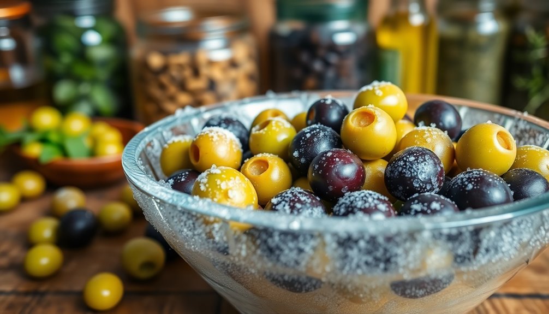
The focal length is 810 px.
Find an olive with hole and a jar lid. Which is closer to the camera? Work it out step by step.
Olive with hole: at (143, 258), depth ≈ 40.9 cm
Jar lid: at (190, 23), depth ≈ 58.4 cm
Compare the depths: 40.9 < 58.4
Closer: olive with hole
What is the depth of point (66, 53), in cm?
60.2
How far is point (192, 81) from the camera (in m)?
0.577
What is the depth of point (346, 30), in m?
0.586
